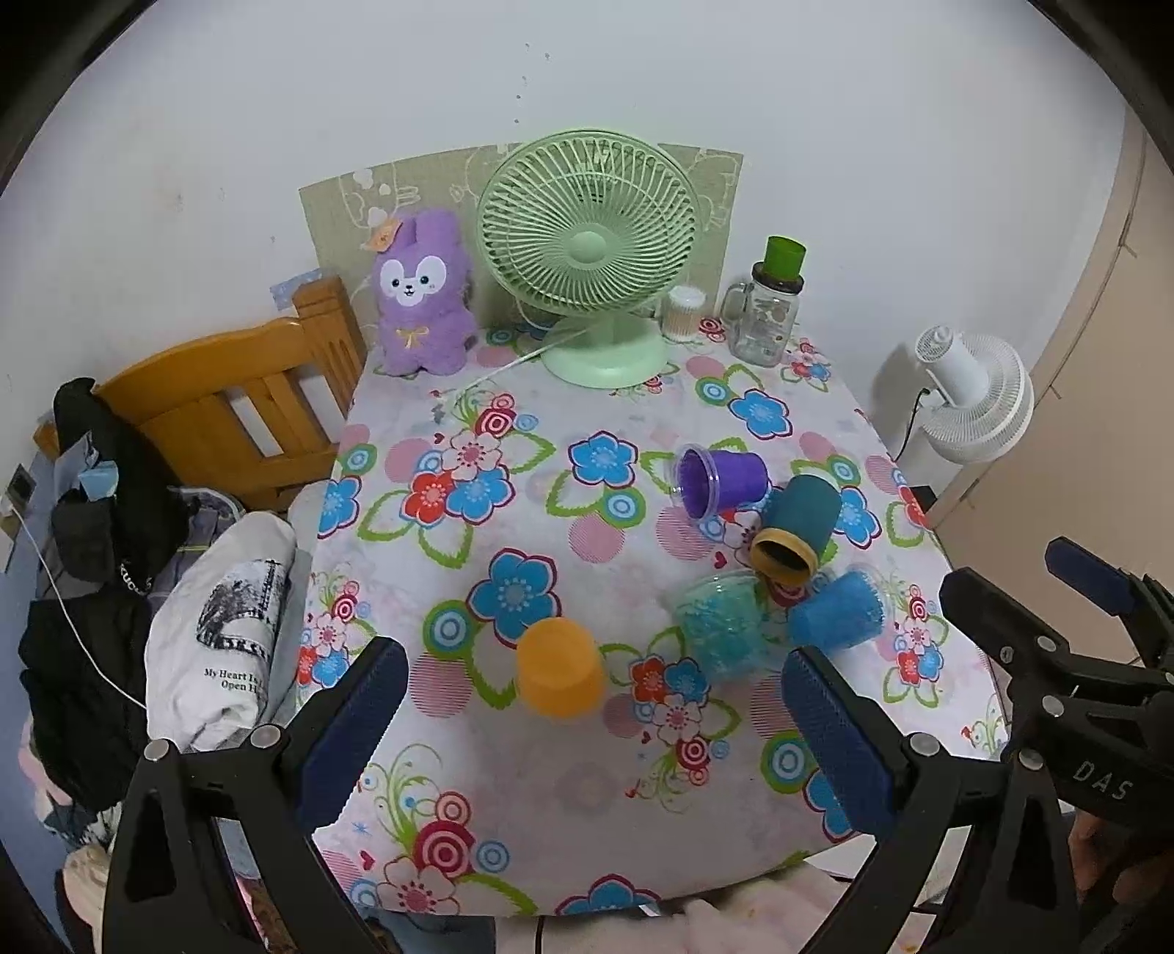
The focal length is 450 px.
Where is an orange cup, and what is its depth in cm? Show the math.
Pixel: (560, 666)
Edges: (518, 669), (603, 666)
Size in pixels = sqrt((603 - 518)**2 + (669 - 666)**2) = 85 px
Actual size ~ 5.8 cm
Depth = focal length * actual size / size in pixels = 450 * 5.8 / 85 = 30.7 cm
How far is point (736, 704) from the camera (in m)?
0.346
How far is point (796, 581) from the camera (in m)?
0.402
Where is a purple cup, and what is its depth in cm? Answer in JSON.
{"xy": [720, 481], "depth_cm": 39.6}
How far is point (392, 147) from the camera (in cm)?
38.5
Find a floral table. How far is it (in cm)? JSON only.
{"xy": [514, 808], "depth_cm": 29.5}
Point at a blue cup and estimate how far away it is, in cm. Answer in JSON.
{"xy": [837, 610], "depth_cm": 33.4}
